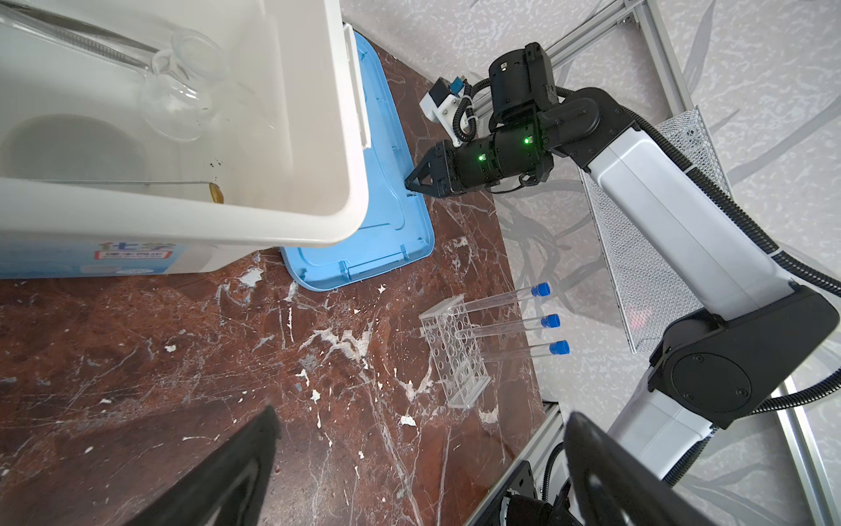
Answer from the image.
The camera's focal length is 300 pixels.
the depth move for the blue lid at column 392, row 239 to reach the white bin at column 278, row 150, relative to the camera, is closer
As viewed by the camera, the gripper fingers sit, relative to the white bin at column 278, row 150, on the right.
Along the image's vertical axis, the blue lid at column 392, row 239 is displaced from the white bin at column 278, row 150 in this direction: down.
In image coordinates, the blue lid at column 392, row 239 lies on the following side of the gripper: left.
